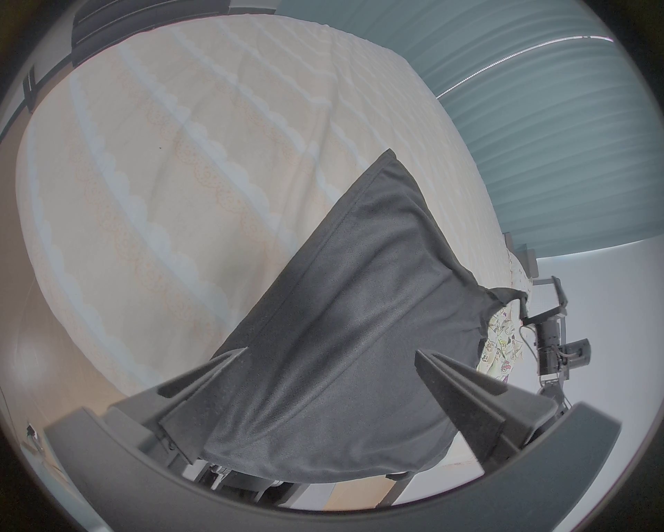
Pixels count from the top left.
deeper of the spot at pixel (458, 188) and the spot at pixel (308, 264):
spot at pixel (458, 188)
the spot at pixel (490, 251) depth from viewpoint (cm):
59.5
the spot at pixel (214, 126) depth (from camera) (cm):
11.4
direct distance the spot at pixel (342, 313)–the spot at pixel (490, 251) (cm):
79.4
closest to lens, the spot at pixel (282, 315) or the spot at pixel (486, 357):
spot at pixel (282, 315)
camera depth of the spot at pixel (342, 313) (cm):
15.8
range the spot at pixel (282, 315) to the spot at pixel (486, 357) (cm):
61.0
